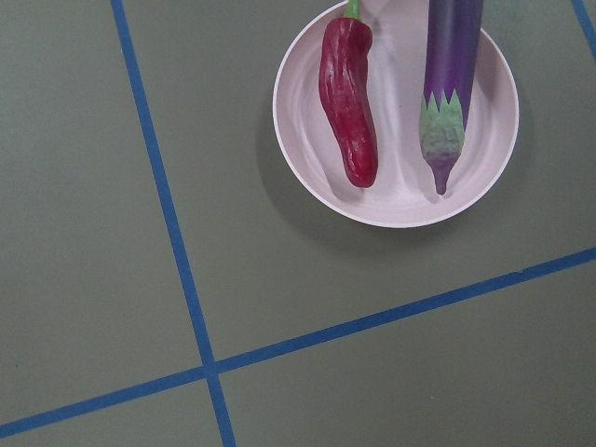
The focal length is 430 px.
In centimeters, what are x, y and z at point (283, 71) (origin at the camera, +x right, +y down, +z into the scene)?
(-1.2, -12.6, 35.3)

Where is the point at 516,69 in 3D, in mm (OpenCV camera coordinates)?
(194, -139, 383)

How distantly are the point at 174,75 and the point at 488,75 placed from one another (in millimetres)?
272

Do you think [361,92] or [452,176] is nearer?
[361,92]

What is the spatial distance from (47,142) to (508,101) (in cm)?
39.4

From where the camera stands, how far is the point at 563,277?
360mm

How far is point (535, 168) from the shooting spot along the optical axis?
37.2cm

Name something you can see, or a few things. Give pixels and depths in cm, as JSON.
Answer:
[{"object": "pale pink plate", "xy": [400, 122], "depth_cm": 37.0}, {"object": "dark-red chili pepper", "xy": [346, 98], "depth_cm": 33.6}, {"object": "purple eggplant", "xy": [452, 56], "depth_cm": 32.9}]

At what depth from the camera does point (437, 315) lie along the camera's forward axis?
0.357 m

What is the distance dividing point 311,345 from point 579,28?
1.213 ft

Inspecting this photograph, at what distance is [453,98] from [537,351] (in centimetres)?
21.6

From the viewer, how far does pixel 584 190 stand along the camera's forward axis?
0.369 metres

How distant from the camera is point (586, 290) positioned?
0.358 meters

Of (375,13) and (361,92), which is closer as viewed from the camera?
(361,92)

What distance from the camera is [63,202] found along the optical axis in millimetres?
370

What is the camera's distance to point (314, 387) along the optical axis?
350mm

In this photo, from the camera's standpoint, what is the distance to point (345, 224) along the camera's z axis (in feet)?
1.201
